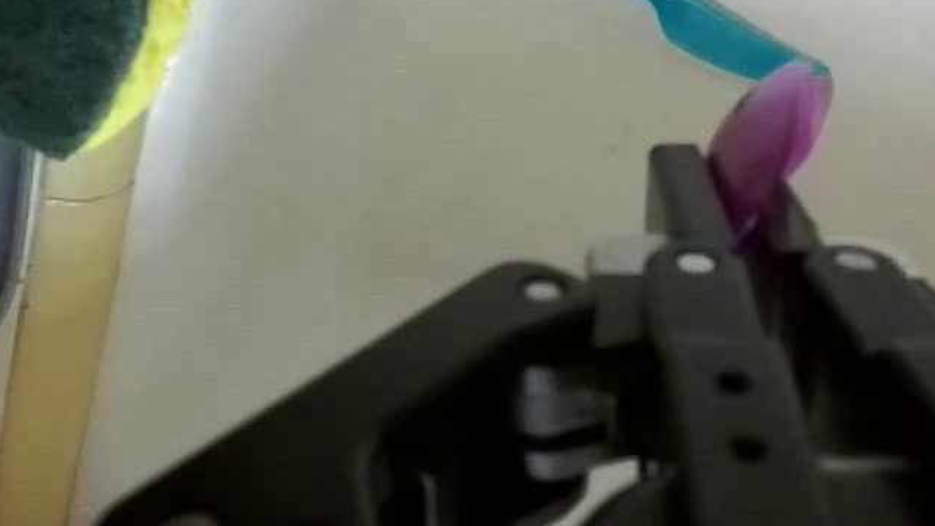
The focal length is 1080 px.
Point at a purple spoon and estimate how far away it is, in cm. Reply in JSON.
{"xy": [773, 124], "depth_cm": 15.9}
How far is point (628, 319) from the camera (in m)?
0.12
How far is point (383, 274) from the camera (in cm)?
50.4
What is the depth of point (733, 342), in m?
0.10
